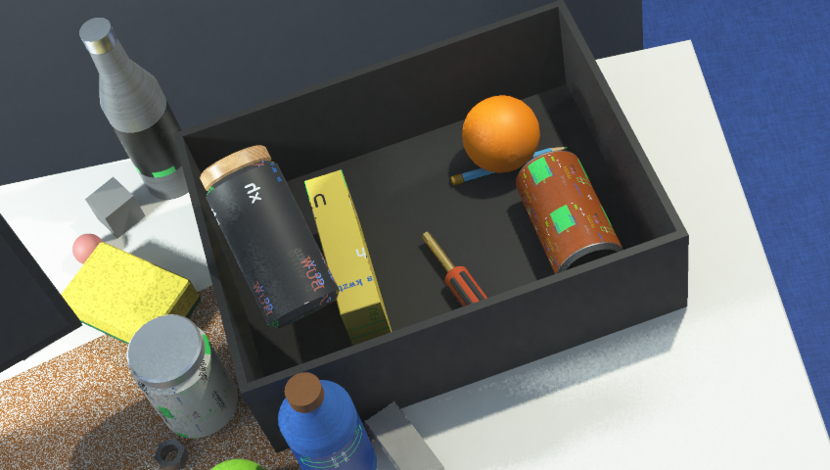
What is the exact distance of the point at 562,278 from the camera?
110.8 centimetres

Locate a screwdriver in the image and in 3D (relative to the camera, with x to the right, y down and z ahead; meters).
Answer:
[457,276], at (0.040, 0.039, 1.236)

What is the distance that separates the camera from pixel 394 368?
114.0cm

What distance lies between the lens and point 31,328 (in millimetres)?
1135

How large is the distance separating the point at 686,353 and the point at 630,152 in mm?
189

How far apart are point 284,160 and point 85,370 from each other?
0.286m

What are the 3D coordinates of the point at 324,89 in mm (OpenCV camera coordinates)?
(-88, -141, 1272)

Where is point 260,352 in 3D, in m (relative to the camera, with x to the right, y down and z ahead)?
(-0.147, 0.112, 1.253)

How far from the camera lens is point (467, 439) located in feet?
3.856

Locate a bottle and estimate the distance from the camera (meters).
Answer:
(136,112), 1.267 meters

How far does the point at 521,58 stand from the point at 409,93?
0.118 metres

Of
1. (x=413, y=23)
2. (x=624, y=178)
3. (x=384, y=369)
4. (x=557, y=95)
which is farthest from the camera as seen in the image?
(x=413, y=23)

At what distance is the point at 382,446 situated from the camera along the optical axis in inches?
45.72

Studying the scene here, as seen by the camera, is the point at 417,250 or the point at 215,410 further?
the point at 417,250

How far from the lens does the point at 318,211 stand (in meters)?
1.227

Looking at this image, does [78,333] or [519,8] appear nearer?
[78,333]

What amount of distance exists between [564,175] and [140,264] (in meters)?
0.422

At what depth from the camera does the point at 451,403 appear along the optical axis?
1197 millimetres

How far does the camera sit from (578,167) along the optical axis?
1.247 metres
